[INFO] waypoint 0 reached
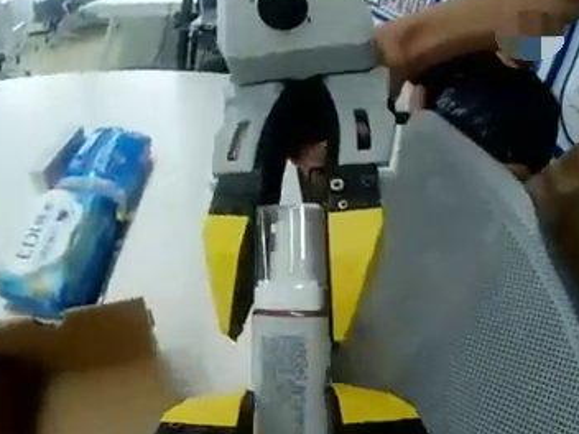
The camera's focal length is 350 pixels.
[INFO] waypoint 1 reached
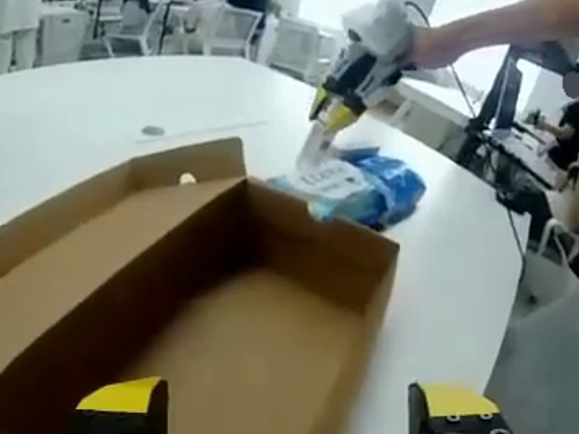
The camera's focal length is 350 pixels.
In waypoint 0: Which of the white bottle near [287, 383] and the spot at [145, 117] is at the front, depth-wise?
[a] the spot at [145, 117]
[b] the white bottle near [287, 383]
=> b
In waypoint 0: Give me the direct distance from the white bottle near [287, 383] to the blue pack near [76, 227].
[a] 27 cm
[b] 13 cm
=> a
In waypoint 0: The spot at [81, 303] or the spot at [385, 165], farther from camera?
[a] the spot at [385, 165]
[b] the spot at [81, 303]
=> b
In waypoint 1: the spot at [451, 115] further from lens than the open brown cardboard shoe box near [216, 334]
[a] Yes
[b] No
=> a
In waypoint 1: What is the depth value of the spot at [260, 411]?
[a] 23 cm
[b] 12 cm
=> a
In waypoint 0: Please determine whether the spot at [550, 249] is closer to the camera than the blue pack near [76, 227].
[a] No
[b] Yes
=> b
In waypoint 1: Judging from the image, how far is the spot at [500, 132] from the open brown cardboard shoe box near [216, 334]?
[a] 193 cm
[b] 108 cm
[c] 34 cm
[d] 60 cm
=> b
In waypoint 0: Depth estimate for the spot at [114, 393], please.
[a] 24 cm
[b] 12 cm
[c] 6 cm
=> a
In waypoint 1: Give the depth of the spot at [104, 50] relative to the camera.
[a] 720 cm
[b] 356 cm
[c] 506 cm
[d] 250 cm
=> d
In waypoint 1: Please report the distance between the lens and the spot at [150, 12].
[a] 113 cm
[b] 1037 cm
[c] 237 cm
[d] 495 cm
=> c
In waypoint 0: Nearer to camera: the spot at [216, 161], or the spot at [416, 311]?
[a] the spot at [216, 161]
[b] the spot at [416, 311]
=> a
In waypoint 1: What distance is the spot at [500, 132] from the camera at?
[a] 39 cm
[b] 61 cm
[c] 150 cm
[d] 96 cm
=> d
